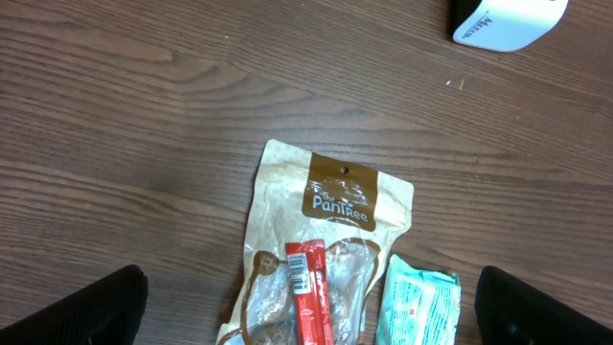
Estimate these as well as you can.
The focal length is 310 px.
Would packing the white scanner away shrink the tally of items left of the gripper in the camera's view?
=> no
Poking the white scanner so it moves away from the image's vertical centre line: right or left side?
=> left
In the OpenGL convention, where the camera looks down the negative z axis, which object has the more negative z value, the brown snack pouch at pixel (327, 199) or the teal packet at pixel (426, 288)?
=> the brown snack pouch
Suppose you list the objects from nearest to farthest relative to the camera. Is the teal packet at pixel (426, 288) listed earlier than the white scanner?
=> yes
With only leftward moves allowed in the camera's view, which of the teal packet at pixel (426, 288) or the brown snack pouch should be moved to close the gap between them?
=> the teal packet
If the column index for the brown snack pouch were accidentally copied from the teal packet at pixel (426, 288), would it be too large or too small, with columns numbered left to right?
=> too large
